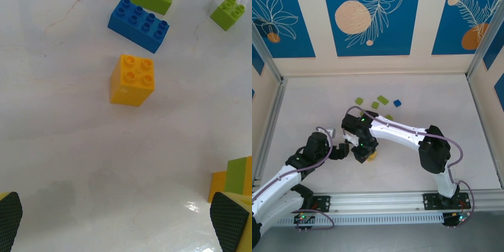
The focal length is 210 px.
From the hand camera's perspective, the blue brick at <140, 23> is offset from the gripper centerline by 0.075m up.
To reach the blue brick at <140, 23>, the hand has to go right.
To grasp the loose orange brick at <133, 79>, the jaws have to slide right.
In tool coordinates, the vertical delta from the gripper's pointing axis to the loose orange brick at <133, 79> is 0.031m up.
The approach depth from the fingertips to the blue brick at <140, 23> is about 0.184m.
